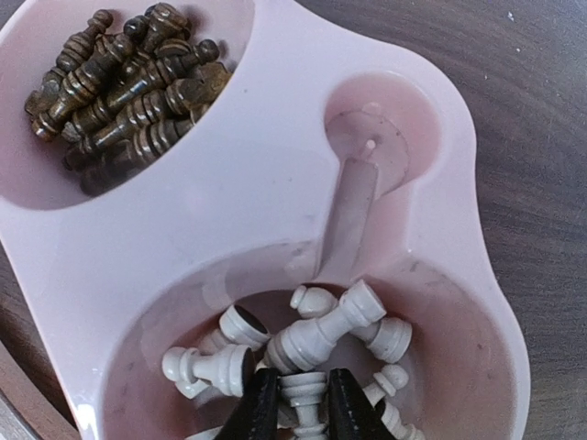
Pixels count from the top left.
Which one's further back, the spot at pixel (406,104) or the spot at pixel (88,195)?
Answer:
spot at pixel (88,195)
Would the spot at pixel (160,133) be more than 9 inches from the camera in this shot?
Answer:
no
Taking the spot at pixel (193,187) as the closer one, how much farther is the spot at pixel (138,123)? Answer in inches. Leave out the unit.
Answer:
1.4
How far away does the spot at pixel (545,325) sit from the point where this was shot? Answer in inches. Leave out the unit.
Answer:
4.8
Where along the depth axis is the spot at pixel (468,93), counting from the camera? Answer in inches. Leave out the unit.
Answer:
5.5
